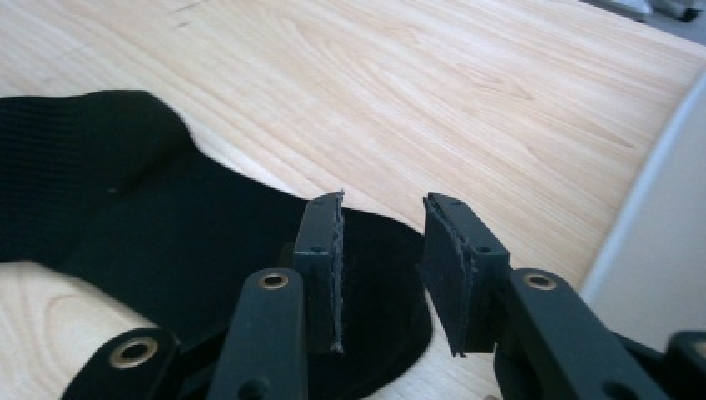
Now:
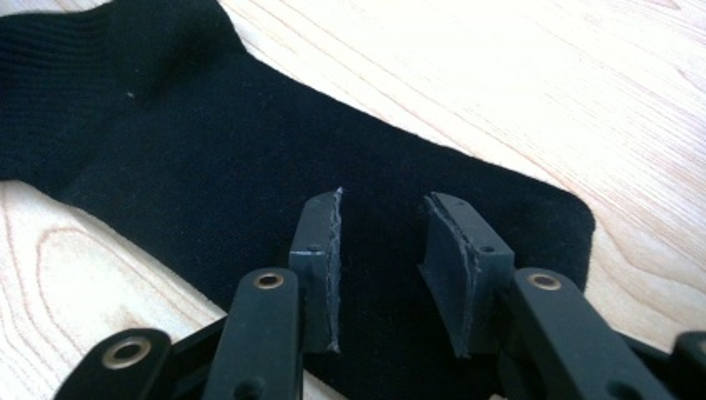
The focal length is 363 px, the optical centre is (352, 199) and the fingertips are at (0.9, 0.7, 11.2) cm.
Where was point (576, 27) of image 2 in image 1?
[456, 116]
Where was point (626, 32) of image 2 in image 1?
[493, 119]
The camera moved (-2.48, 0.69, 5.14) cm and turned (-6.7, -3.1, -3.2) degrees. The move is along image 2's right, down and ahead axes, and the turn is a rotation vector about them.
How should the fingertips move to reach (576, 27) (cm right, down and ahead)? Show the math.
Match in image 1: (456, 116)
Lens distortion: small
With the camera's turn undone = (456, 116) rotated by (6.7, 3.1, 3.2) degrees = (488, 75)
Shift in x = 488 - 576 = -88 px
Pixels from centre = 488 - 352 = 136 px
Depth = (focal length * move right - pixels from centre * move ahead) / shift = (363 * (-2.48) - 136 * 5.14) / (-88) = (-900.24 - 699.04) / (-88) = -1599.28 / (-88) = 18.2 cm
Right of the camera: about 11.4 cm
Down from the camera: about -8.7 cm
From the fingertips = (right, down, depth) - fingertips = (11.4, -8.7, 18.2) - (0.9, 0.7, 11.2) = (10.5, -9.4, 7.0) cm
Between the fingers? no
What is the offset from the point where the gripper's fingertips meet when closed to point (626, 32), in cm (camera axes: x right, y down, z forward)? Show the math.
Match in image 1: (493, 119)
Lens distortion: small
With the camera's turn undone = (493, 119) rotated by (6.7, 3.1, 3.2) degrees = (527, 80)
Shift in x = 527 - 626 = -99 px
Pixels from centre = 527 - 352 = 175 px
Depth = (focal length * move right - pixels from centre * move ahead) / shift = (363 * (-2.48) - 175 * 5.14) / (-99) = (-900.24 - 899.5) / (-99) = -1799.74 / (-99) = 18.2 cm
Right of the camera: about 13.9 cm
Down from the camera: about -8.5 cm
From the fingertips = (right, down, depth) - fingertips = (13.9, -8.5, 18.2) - (0.9, 0.7, 11.2) = (13.0, -9.2, 7.0) cm
Between the fingers? no
